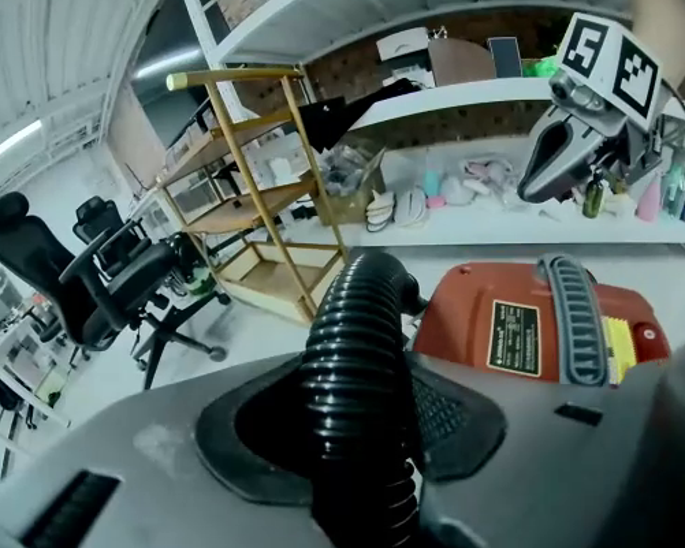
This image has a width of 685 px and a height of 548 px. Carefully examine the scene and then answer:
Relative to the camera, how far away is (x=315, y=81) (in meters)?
0.91

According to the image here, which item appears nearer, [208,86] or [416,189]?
[208,86]

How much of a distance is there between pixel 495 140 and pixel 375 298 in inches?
48.93

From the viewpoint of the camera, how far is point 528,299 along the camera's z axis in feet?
0.46

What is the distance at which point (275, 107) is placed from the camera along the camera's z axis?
1113 millimetres

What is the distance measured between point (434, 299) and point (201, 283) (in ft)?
4.79

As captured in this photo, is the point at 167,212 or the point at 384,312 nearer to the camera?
the point at 384,312

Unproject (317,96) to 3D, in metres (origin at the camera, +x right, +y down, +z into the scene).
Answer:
(-0.154, -1.061, 0.979)

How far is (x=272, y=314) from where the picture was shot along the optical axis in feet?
2.92

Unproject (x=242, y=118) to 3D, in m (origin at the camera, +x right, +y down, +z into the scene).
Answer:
(-0.378, -0.572, 0.603)

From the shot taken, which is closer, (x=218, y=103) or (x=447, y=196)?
(x=218, y=103)

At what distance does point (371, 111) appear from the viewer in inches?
17.90

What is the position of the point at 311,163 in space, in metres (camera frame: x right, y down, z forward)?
(-0.095, -0.328, 0.559)

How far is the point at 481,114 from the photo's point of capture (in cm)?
75.0

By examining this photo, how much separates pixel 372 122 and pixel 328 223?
509mm

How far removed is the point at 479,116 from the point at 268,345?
1465mm

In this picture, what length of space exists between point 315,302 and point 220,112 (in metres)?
0.56

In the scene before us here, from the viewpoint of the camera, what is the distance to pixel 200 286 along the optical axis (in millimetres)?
1222

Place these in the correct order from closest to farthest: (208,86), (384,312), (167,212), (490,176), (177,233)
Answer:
(384,312) < (208,86) < (490,176) < (177,233) < (167,212)

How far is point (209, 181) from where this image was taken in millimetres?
881

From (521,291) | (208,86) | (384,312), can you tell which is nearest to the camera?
(384,312)

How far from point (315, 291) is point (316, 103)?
0.68 metres

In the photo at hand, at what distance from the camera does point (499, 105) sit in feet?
2.23
